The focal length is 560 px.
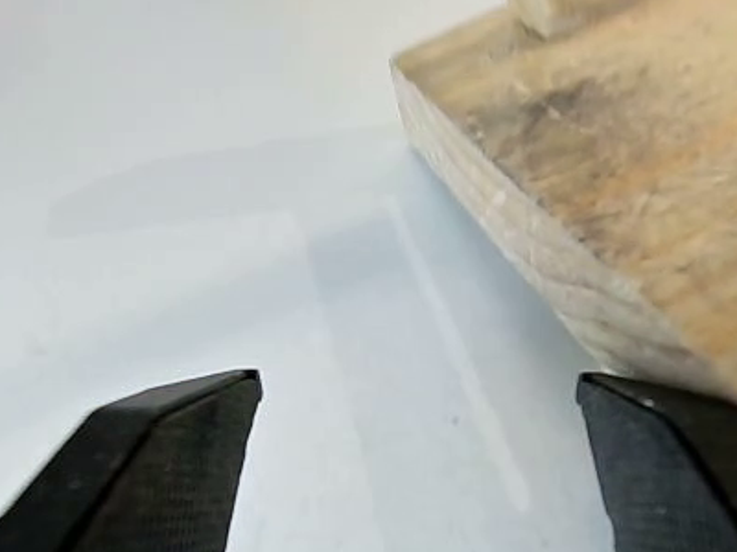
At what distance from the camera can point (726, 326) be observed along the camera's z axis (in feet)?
0.25

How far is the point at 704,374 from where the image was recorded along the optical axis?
73 millimetres

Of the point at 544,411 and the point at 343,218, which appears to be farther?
the point at 343,218

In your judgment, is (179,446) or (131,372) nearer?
(179,446)

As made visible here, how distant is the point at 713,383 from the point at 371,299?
9.0 centimetres

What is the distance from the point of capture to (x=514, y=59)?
5.84 inches

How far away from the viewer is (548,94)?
0.429 ft

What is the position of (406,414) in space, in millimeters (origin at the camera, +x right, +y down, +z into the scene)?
(9, 32, 124)

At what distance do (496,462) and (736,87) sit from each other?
0.298 ft

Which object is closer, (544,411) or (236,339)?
(544,411)

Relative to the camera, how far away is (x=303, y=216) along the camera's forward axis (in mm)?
178

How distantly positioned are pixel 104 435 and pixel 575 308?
0.09 meters

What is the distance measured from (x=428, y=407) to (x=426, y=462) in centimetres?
1.3

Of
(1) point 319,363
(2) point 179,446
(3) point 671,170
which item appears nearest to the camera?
(2) point 179,446

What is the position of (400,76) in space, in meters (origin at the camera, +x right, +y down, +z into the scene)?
(0.010, -0.056, 0.166)

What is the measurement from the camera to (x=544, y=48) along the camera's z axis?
0.490ft

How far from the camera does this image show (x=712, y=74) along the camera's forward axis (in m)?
0.12

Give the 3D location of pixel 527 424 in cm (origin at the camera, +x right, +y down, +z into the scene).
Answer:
(3.4, 3.2, 11.4)

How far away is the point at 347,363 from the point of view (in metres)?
0.14

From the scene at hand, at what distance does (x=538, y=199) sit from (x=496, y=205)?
0.02 metres

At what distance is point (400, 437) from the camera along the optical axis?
0.396 ft

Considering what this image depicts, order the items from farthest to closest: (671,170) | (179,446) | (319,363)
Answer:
(319,363), (671,170), (179,446)
